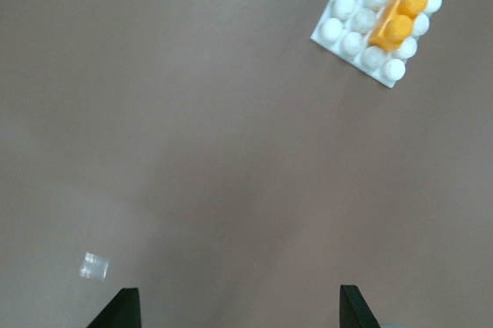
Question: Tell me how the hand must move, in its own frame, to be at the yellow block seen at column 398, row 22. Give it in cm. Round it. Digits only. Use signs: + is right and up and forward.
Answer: (16, 20, 24)

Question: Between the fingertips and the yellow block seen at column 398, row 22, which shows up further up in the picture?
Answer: the yellow block seen at column 398, row 22

